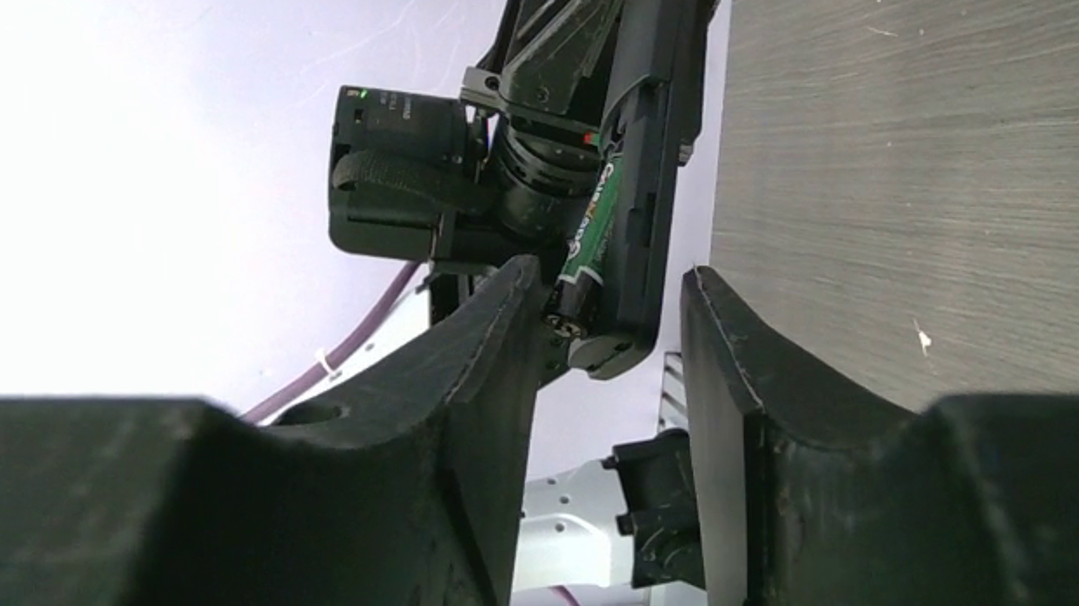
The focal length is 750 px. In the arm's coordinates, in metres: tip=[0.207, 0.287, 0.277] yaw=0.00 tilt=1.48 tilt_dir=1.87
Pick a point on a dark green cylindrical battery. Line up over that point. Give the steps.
Dark green cylindrical battery: pixel (574, 304)
Spot straight below the gripper: (610, 283)
Error right in the picture: about 0.002 m
Error up in the picture: about -0.005 m
Picture right, in the arm's axes = (cos(yaw), sin(yaw)) = (cos(0.00), sin(0.00)) = (1.000, 0.000)
Picture up, in the arm's axes = (-sin(yaw), cos(yaw)) = (0.000, 1.000)
Move = error right * picture right + error up * picture up = 0.002 * (1.000, 0.000) + (-0.005) * (0.000, 1.000) = (0.002, -0.005) m
Target = tip + move = (0.207, 0.287) + (0.002, -0.005) = (0.209, 0.282) m
Length of the move = sqrt(0.002^2 + (-0.005)^2) = 0.005 m
Lined up before the move (within 0.02 m)? 0.005 < 0.02, so yes
